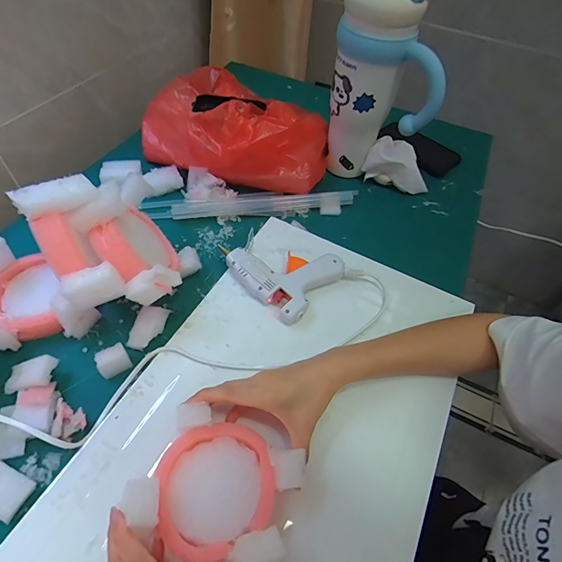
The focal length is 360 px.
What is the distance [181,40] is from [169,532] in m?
0.92

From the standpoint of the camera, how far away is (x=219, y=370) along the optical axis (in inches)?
15.11

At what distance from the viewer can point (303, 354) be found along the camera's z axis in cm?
40.5

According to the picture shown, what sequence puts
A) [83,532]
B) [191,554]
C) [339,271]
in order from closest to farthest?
[191,554] < [83,532] < [339,271]

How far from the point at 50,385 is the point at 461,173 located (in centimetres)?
67.1

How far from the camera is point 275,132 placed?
1.581 ft

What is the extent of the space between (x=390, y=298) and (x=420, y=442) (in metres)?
0.17

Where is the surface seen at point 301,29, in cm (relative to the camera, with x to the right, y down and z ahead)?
(4.6, -58.1, 83.1)

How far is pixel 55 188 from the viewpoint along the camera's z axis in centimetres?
33.5

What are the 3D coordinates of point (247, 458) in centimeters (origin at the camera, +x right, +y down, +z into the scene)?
(-2.9, 15.4, 31.2)

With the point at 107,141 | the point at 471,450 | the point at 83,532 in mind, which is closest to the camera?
the point at 83,532

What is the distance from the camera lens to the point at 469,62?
912mm

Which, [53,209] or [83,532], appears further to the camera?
[53,209]

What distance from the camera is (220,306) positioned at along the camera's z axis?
1.416 feet

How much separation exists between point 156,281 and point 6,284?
199 millimetres

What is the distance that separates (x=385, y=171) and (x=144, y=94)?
1.802ft

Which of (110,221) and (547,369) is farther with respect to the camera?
(110,221)

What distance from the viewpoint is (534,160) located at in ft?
3.42

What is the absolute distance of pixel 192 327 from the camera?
0.41 metres

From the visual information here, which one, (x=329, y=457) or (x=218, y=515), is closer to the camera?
(x=218, y=515)

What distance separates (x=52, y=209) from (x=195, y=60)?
705 millimetres

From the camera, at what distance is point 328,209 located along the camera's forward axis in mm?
550

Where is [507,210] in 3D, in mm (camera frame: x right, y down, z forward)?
(698, -218, 1109)
